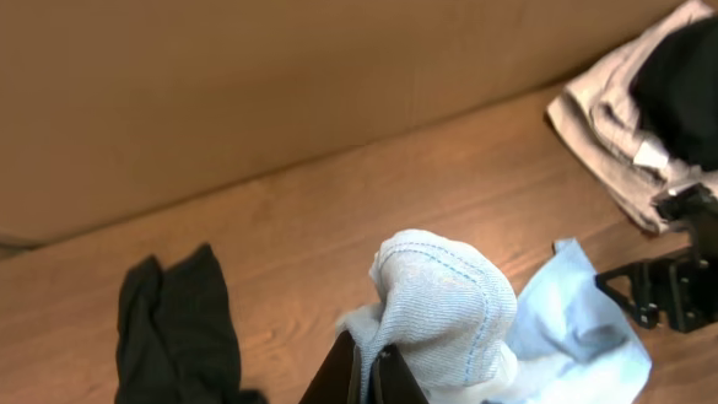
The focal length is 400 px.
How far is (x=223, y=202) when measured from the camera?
673mm

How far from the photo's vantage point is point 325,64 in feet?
1.60

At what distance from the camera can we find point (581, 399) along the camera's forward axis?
0.45 metres

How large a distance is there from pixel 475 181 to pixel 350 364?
0.58 m

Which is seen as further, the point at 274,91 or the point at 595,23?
the point at 595,23

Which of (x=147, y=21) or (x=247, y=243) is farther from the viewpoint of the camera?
(x=247, y=243)

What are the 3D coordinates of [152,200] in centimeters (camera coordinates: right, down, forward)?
(-33.9, -0.2, 66.0)

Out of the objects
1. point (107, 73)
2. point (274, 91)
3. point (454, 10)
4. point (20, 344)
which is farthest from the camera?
point (20, 344)

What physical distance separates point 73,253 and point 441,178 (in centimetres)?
62.3

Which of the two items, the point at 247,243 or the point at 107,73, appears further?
the point at 247,243

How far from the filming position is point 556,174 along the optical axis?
0.61 meters

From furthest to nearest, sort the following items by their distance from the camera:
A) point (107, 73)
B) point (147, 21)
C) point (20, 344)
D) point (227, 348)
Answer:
point (20, 344) → point (227, 348) → point (107, 73) → point (147, 21)

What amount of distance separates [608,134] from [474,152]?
0.622 ft

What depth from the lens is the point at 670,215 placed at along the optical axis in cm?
38.2

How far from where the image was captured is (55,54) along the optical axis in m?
0.38

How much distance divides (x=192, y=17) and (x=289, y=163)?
311 millimetres

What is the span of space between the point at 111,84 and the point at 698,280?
61.3cm

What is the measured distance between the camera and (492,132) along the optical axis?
659 mm

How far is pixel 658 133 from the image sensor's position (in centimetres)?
51.8

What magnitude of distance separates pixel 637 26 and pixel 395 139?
0.41 metres

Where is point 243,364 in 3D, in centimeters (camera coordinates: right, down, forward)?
(-15.9, 22.4, 54.6)

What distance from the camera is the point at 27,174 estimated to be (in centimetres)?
52.4

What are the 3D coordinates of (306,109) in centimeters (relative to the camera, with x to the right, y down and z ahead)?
(-7.3, -12.7, 55.5)
